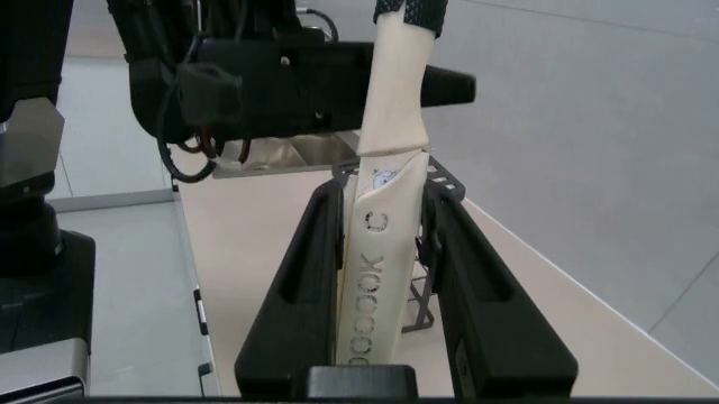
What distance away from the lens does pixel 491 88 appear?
0.821 metres

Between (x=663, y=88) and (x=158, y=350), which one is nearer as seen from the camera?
(x=663, y=88)

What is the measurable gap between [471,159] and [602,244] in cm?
35.3

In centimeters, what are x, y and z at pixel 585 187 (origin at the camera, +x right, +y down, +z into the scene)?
(41.2, -2.5, 65.9)

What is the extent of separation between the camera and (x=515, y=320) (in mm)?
73

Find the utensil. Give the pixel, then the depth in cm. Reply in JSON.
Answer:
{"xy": [387, 225], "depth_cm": 11.4}

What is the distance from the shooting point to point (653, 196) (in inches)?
22.28

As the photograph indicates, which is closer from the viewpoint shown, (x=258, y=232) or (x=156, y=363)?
(x=258, y=232)

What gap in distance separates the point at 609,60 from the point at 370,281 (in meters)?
0.672

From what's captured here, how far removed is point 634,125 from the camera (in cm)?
57.5

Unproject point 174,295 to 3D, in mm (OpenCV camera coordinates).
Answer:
(-706, 363, 1408)

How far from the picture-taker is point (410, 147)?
0.110 m

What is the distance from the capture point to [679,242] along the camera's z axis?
0.543m

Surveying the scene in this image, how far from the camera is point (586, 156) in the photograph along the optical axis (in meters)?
0.649

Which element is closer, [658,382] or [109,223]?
[658,382]

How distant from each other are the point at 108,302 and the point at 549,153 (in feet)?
5.178

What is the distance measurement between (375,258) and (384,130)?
4.0cm

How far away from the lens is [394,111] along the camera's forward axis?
0.107 metres
